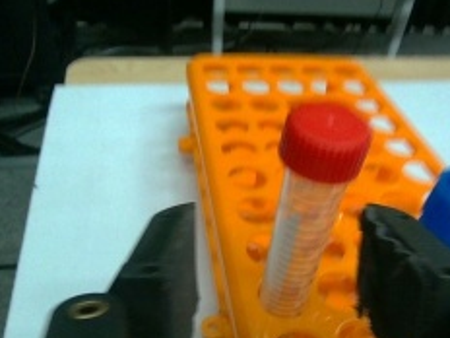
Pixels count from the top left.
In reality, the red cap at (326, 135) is 2 centimetres wide.
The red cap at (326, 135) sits 10 centimetres from the camera.
